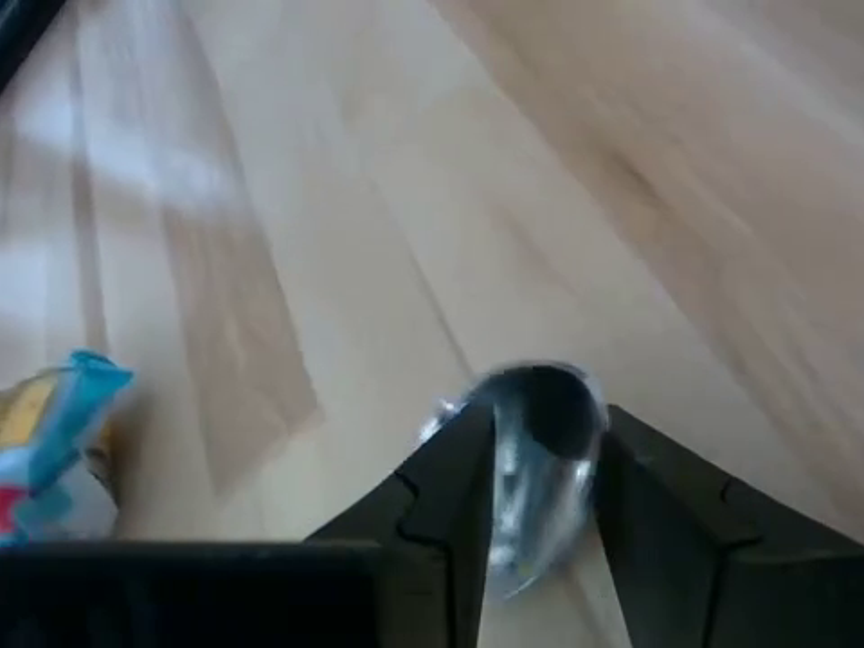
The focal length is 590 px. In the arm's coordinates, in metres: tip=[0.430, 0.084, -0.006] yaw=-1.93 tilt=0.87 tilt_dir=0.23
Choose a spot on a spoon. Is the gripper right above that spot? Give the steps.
Spoon: at (531, 458)
Where the gripper would land: (547, 424)
Error right in the image: about -0.002 m
Error up in the image: about -0.007 m
Image right, in the arm's axes = (cos(yaw), sin(yaw)) = (cos(-1.93), sin(-1.93)) = (-0.352, -0.936)
Image up, in the arm's axes = (-sin(yaw), cos(yaw)) = (0.936, -0.352)
Move = error right * image right + error up * image up = -0.002 * (-0.352, -0.936) + (-0.007) * (0.936, -0.352) = (-0.006, 0.004) m
Goal = tip + move = (0.430, 0.084) + (-0.006, 0.004) = (0.424, 0.088) m
Length of the move = sqrt((-0.006)^2 + 0.004^2) = 0.007 m
Lined up (within 0.02 m)? 0.007 < 0.02, so yes
